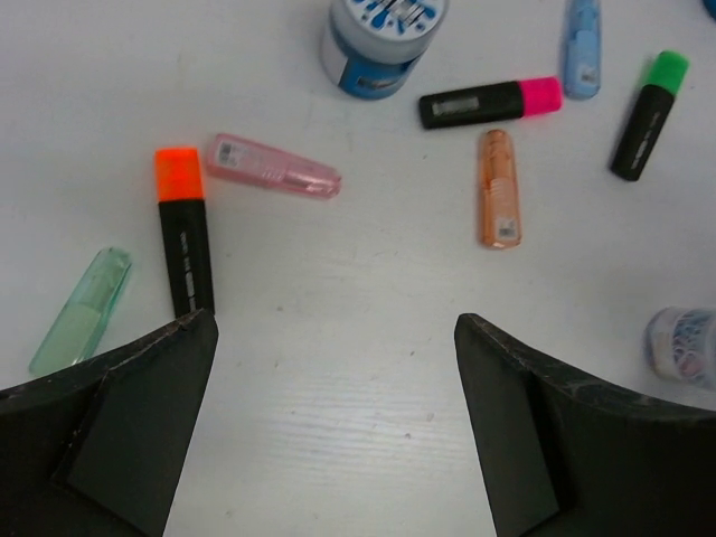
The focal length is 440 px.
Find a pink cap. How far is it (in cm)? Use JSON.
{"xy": [540, 94], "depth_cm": 31.1}
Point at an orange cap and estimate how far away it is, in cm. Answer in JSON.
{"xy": [177, 168], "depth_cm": 26.4}
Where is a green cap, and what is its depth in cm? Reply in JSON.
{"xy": [667, 73], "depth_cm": 33.5}
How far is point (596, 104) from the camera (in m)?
0.340
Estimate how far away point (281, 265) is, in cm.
28.8
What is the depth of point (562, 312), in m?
0.324
